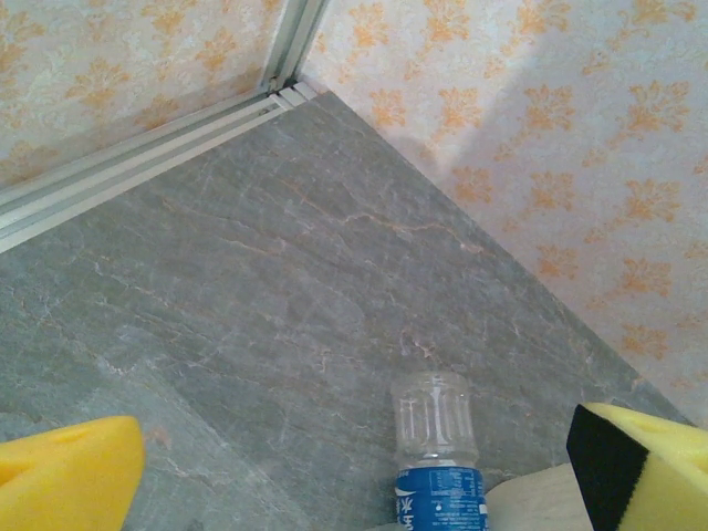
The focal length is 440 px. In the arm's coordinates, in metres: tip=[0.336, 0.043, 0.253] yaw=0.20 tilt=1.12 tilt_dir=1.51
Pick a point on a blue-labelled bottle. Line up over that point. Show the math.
Blue-labelled bottle: pixel (438, 481)
Going straight down, the gripper lands at: (178, 514)
Error right in the picture ≈ 0.159 m
Error up in the picture ≈ 0.022 m
Picture right, in the arm's axes = (cos(yaw), sin(yaw)) = (cos(0.20), sin(0.20)) = (0.980, 0.199)
Picture up, in the arm's axes = (-sin(yaw), cos(yaw)) = (-0.199, 0.980)
Move = error right × picture right + error up × picture up = 0.159 × (0.980, 0.199) + 0.022 × (-0.199, 0.980) = (0.151, 0.053) m
Target = tip + move = (0.336, 0.043) + (0.151, 0.053) = (0.487, 0.096) m
Distance to move = √(0.151² + 0.053²) = 0.160 m
Already lined up (within 0.02 m)? 0.160 ≥ 0.02, so no
